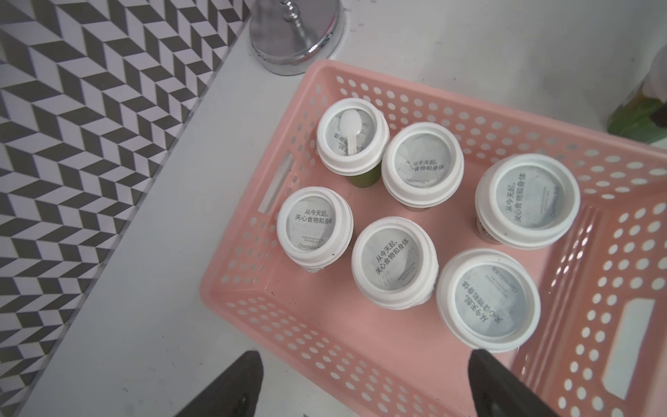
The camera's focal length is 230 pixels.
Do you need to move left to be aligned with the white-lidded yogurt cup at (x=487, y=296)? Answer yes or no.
No.
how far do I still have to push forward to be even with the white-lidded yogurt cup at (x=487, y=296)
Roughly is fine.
For the fingertips to be even with the white-lidded yogurt cup at (x=487, y=296), the arm must advance 7 cm.
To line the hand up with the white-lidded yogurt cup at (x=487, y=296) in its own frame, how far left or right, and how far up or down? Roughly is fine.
The sideways and vertical offset from the gripper's axis to the white-lidded yogurt cup at (x=487, y=296) is 10 cm right and 4 cm down.
